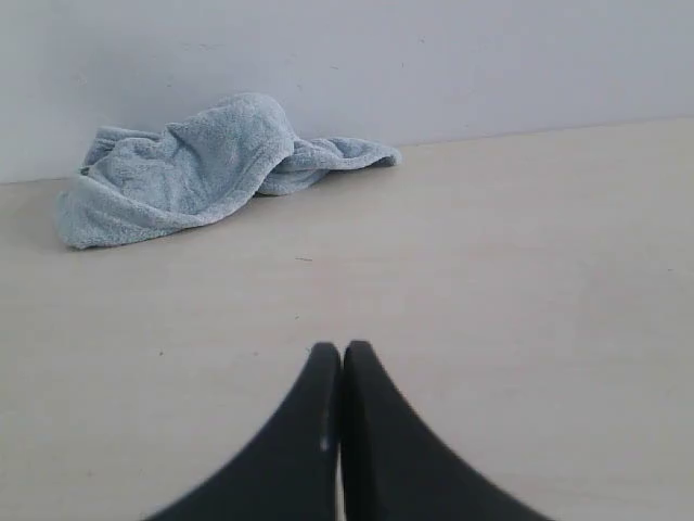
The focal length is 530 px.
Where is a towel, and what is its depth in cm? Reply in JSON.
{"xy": [183, 168], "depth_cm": 59.6}
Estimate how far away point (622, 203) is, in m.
0.48
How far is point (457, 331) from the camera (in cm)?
37.8
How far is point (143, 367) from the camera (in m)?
0.40
